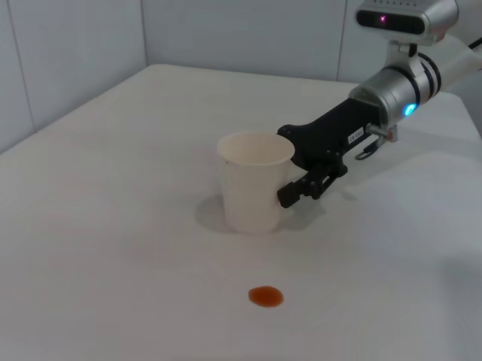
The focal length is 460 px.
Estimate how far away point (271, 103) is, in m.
0.77
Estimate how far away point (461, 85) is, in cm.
84.3
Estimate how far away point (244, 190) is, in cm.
41.4
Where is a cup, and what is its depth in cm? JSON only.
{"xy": [255, 184], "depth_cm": 40.9}
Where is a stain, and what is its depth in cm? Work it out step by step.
Pixel: (265, 297)
Endpoints: (248, 296), (283, 296)
Span in pixels = 283 − 248 = 35 px
True span ≈ 2.8 cm
Depth = focal length × true span ÷ span in pixels = 460 × 2.8 ÷ 35 = 36.8 cm
